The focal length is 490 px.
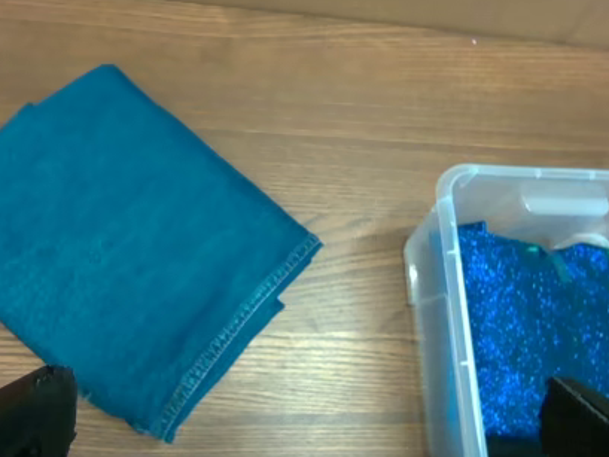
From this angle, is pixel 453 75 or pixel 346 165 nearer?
pixel 346 165

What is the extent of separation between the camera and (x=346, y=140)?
1.752ft

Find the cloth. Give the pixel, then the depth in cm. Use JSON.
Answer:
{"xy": [110, 282], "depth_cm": 39.6}

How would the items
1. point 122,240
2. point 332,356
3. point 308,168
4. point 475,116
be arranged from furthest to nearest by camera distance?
point 475,116, point 308,168, point 332,356, point 122,240

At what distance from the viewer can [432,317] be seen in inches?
17.22

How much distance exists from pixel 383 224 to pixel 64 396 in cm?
43.6

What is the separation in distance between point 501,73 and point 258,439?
0.51m

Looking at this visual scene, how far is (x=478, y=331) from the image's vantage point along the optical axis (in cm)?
43.5

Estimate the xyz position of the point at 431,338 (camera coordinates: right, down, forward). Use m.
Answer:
(0.117, 0.102, 0.449)

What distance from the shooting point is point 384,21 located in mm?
597

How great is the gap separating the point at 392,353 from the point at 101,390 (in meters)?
0.26

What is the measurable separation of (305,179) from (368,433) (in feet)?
0.84

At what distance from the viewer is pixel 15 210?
1.314 feet

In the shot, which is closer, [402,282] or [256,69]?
[402,282]

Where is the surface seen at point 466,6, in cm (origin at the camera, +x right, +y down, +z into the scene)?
(19.6, -26.8, 57.6)

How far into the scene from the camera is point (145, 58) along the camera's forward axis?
529mm

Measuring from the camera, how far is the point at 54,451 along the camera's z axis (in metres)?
0.09

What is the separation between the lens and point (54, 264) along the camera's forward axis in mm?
394
